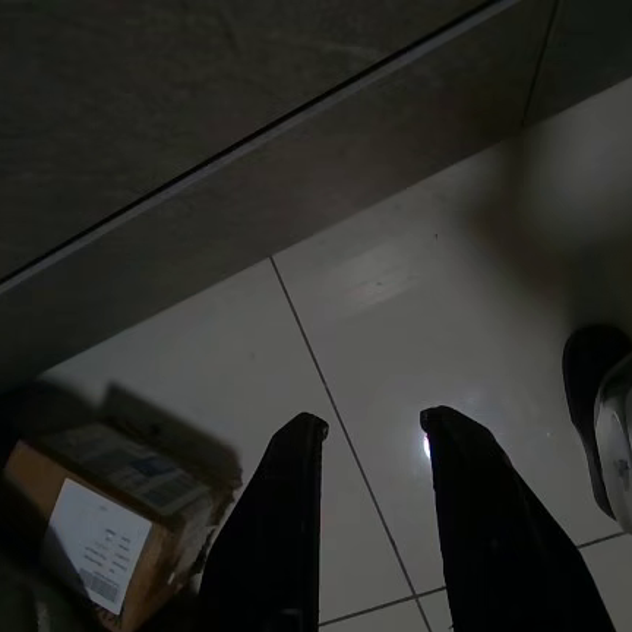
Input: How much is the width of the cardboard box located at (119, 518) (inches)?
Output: It measures about 8.8 in.
